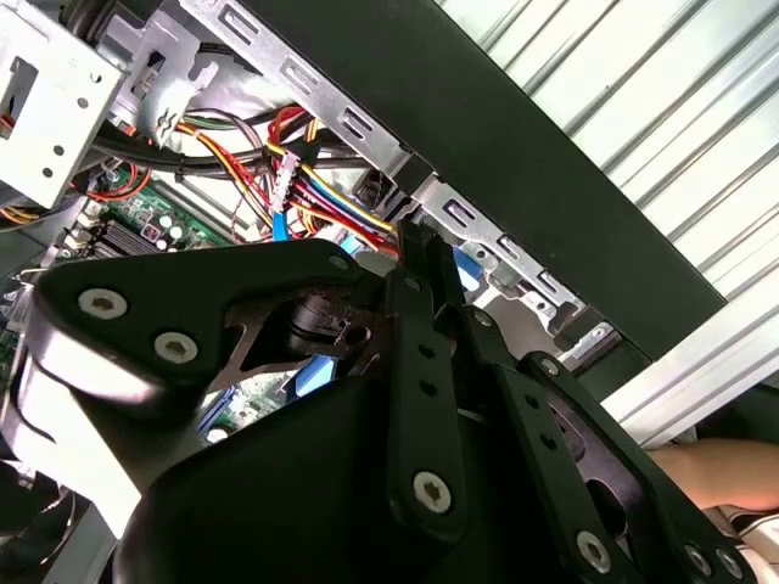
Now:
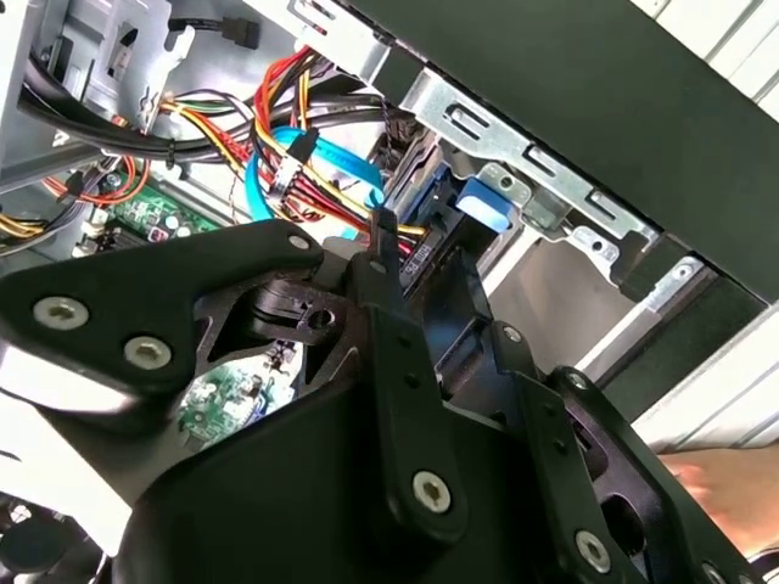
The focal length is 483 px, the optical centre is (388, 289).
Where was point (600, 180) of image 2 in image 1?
[549, 266]
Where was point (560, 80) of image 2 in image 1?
[529, 197]
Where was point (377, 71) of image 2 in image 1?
[398, 169]
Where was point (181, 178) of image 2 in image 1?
[178, 181]
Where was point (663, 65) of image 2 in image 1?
[600, 196]
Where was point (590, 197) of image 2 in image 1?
[541, 275]
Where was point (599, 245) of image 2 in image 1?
[542, 305]
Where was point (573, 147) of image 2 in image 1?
[533, 243]
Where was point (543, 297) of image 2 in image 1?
hidden
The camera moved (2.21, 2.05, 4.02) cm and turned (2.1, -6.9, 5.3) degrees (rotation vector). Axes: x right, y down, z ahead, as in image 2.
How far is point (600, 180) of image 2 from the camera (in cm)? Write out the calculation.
Match in image 1: (549, 266)
Lens distortion: small
With the camera's turn undone = (549, 266) rotated by (-2.1, 6.9, -5.3) degrees = (614, 265)
Parallax in y = 265 - 180 = 85 px
Pixels from centre = 265 - 289 = -24 px
Depth = (focal length · move down - pixels from centre · move ahead) / parallax = (483 · 2.05 - (-24) · 4.02) / 85 = (990.15 - (-96.48)) / 85 = 1086.63 / 85 = 12.8 cm
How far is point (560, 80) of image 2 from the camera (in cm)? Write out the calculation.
Match in image 1: (529, 197)
Lens distortion: small
With the camera's turn undone = (529, 197) rotated by (-2.1, 6.9, -5.3) degrees = (585, 196)
Parallax in y = 196 - 80 = 116 px
Pixels from centre = 196 - 289 = -93 px
Depth = (focal length · move down - pixels from centre · move ahead) / parallax = (483 · 2.05 - (-93) · 4.02) / 116 = (990.15 - (-373.86)) / 116 = 1364.01 / 116 = 11.8 cm
